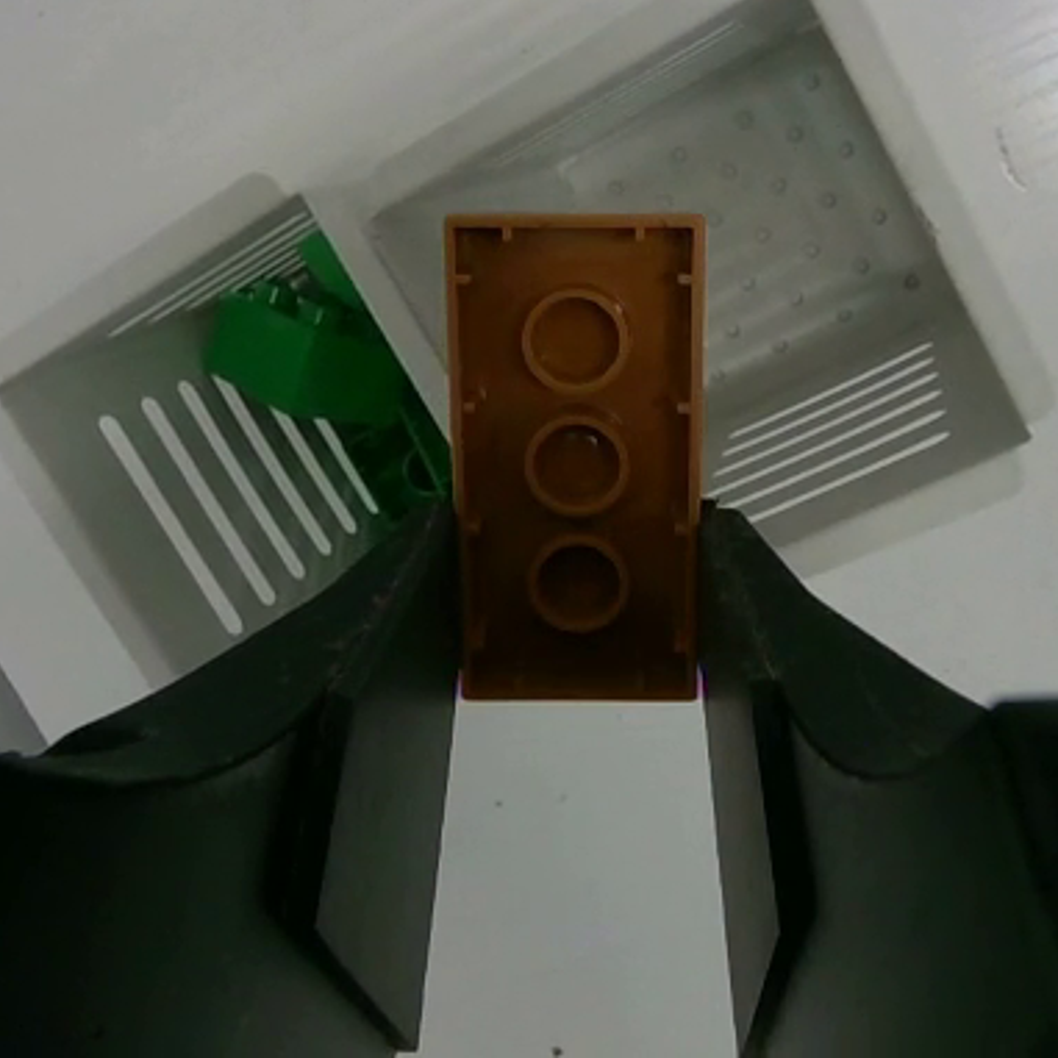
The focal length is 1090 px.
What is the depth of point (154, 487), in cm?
21.4
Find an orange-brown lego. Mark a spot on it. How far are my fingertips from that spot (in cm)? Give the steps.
Where the fingertips would meet: at (580, 528), depth ≈ 14.9 cm
Orange-brown lego: at (578, 309), depth ≈ 13.4 cm
Forward = object depth - fingertip depth = 13.4 - 14.9 = -1.5 cm
Right of the fingertips ≈ 0.0 cm
Down from the fingertips ≈ -2.9 cm
Straight-line distance = √(forward² + right² + down²) = √((-1.5)² + 0.0² + (-2.9)²) = 3.3 cm
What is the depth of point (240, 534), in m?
0.230
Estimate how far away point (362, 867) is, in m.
0.089
